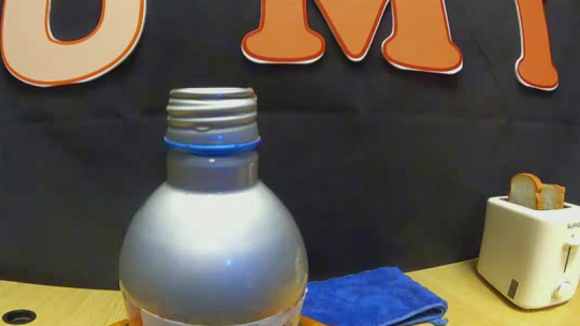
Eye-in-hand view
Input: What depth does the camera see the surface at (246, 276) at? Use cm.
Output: approximately 8.5 cm
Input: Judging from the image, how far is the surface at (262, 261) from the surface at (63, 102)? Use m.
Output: approximately 0.454 m
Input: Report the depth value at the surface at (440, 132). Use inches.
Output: approximately 21.1 in
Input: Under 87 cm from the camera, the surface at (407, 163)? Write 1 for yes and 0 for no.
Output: 1
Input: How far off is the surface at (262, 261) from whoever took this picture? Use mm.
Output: approximately 89 mm
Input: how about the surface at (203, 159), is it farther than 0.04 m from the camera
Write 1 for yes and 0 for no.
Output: 1
